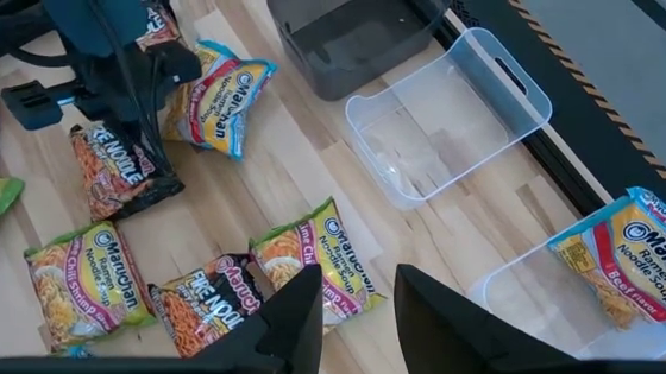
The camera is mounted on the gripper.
Prompt: gripper has to go left to reach the blue-yellow packet at pixel (640, 254)? Answer yes or no.
Response: no

Prompt: How far does the hand have to reach forward to get level with the blue-yellow packet at pixel (640, 254)? Spell it out.
Response: two hundred forty millimetres

